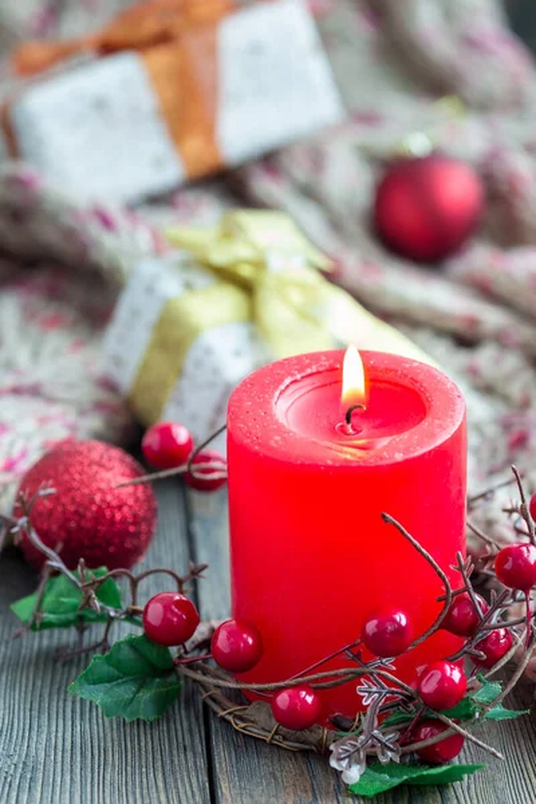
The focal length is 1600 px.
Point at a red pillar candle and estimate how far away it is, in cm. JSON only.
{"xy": [341, 507], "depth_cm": 44.6}
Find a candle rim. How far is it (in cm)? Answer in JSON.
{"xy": [341, 454], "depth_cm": 44.7}
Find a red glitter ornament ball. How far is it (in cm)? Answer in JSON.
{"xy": [90, 505], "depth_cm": 52.1}
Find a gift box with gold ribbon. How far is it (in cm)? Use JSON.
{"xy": [229, 318], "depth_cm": 61.3}
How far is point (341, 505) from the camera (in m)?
0.446
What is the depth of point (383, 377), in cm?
48.4
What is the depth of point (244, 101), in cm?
79.5
